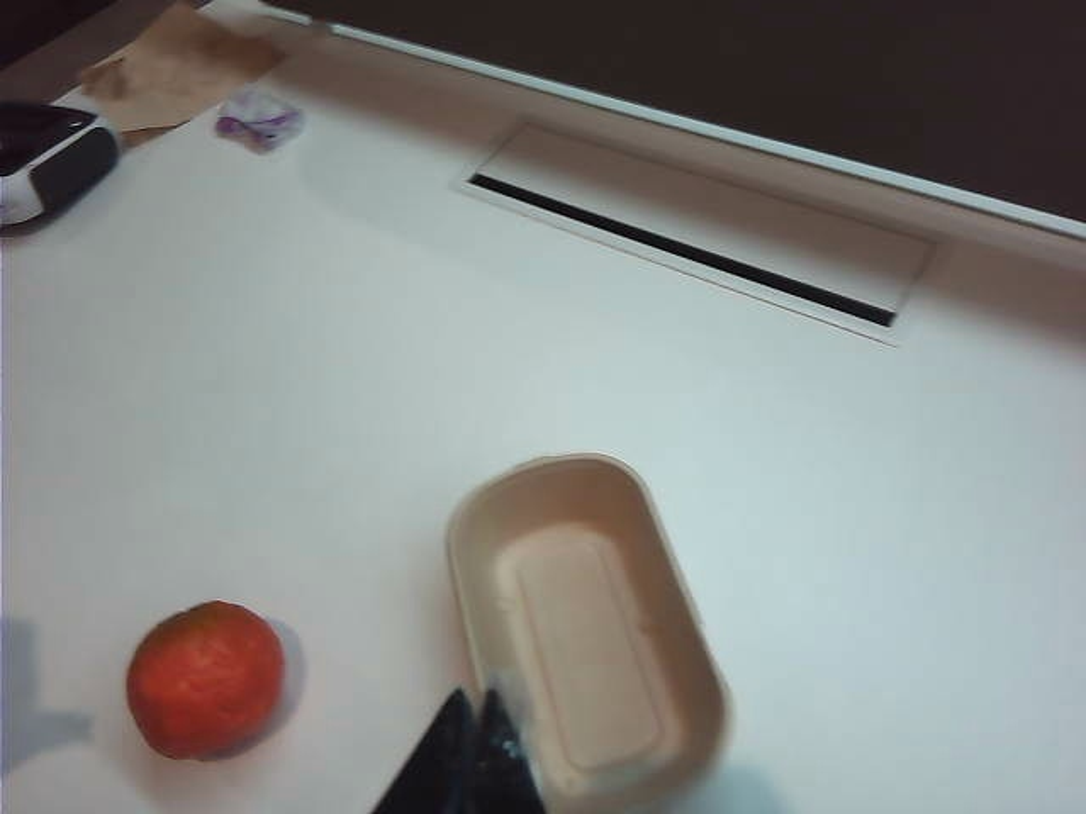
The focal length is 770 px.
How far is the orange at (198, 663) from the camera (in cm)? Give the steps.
Real size ≈ 7.0 cm
Opposite edges: (175, 616), (238, 744)
Apparent size = √((238 - 175)² + (744 - 616)²) = 143 px
Depth = focal length × real size / apparent size = 770 × 7.0 / 143 = 37.7 cm
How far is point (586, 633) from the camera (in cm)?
42.8
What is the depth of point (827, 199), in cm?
61.6
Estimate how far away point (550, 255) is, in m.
0.616
